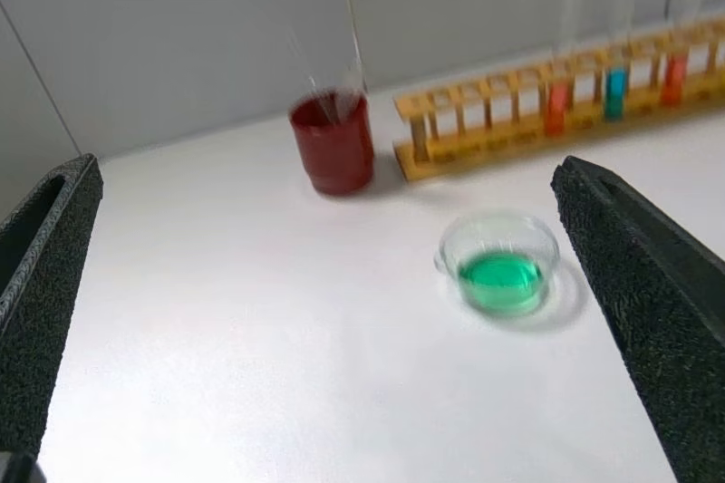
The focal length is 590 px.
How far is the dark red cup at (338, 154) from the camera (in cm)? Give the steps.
True span ≈ 11.0 cm
Endpoints: (323, 92), (348, 193)
Apparent span = √((348 - 323)² + (193 - 92)²) = 104 px
Distance from the camera = focal length · true span / apparent span = 590 · 11.0 / 104 = 62.4 cm
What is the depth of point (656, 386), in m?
0.09
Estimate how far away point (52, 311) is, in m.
0.10
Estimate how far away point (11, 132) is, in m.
0.80
